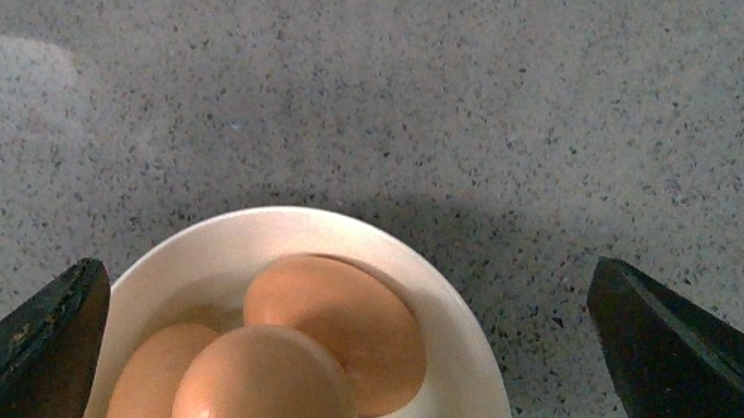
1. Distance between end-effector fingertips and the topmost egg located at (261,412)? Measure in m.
0.039 meters
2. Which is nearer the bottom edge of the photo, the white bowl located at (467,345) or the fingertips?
the white bowl located at (467,345)
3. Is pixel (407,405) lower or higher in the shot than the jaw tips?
lower
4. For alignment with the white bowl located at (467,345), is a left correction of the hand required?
no
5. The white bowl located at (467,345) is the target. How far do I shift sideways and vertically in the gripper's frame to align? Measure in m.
0.039 meters to the right, 0.056 meters down
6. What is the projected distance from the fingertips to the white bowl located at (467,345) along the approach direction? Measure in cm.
3.4 centimeters
